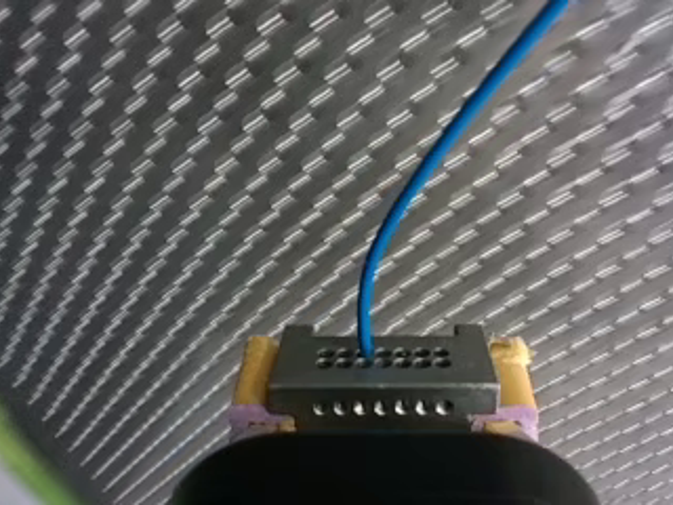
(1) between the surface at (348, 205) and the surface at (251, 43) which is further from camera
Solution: The surface at (348, 205).
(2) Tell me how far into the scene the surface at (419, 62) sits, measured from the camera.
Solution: 9.1 inches.
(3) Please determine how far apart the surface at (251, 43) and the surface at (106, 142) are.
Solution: 3.5 inches.
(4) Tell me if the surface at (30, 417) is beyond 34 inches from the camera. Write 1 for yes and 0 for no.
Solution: 0
